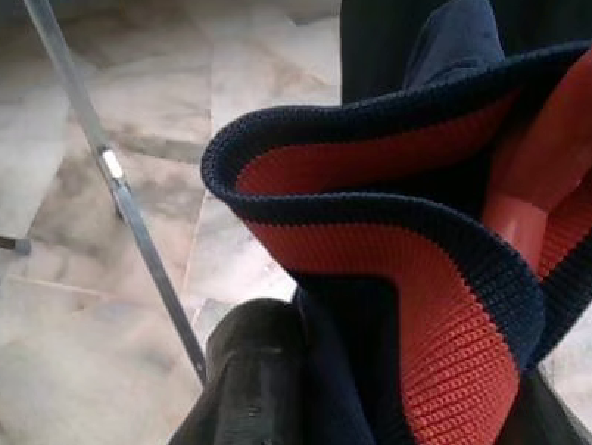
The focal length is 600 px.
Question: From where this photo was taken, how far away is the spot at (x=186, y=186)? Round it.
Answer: Approx. 115 cm.

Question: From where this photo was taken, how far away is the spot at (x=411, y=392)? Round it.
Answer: Approx. 6 cm.

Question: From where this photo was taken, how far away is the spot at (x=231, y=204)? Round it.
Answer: Approx. 7 cm.

